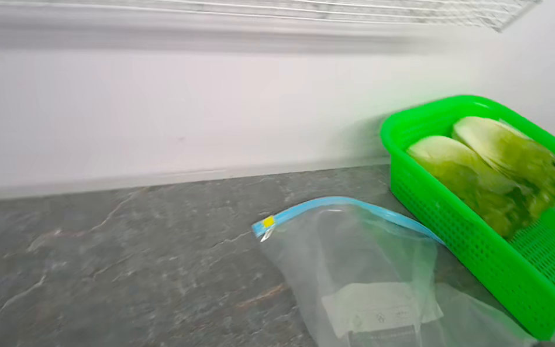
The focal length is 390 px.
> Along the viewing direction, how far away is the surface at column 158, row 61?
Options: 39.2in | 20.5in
20.5in
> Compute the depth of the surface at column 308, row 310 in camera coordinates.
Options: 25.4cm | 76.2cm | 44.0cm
44.0cm
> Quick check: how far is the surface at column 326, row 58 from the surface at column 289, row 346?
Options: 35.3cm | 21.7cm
35.3cm
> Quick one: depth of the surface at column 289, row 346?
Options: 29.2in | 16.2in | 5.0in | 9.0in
16.2in
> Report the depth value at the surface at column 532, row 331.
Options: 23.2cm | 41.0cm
41.0cm
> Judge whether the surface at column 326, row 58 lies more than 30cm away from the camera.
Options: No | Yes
Yes
